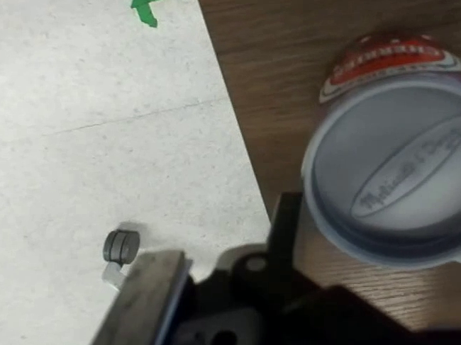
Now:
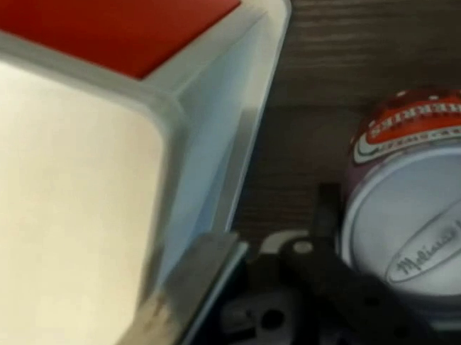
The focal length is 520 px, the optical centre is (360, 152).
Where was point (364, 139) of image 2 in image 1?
moved
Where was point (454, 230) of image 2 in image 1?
moved
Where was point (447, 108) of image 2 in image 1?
moved
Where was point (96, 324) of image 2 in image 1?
out of view
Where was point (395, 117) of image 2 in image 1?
moved
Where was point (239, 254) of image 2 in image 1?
on the gripper
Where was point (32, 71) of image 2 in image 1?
out of view
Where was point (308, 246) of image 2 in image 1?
on the gripper
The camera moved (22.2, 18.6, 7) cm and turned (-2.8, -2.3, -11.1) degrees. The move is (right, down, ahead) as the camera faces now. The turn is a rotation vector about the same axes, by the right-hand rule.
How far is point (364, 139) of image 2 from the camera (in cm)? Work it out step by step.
Match in image 1: it moved, so can't triangulate
Depth ≈ 15.8 cm
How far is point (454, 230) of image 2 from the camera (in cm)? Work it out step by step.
Match in image 1: it moved, so can't triangulate
Depth ≈ 14.0 cm
